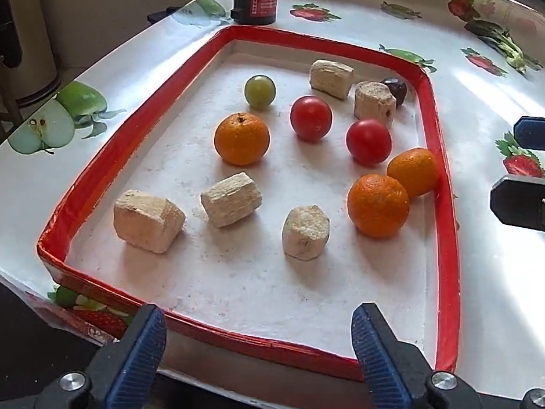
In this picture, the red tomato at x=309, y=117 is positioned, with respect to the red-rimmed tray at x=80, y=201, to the right.
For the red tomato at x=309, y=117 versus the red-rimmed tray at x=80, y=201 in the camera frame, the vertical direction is up.
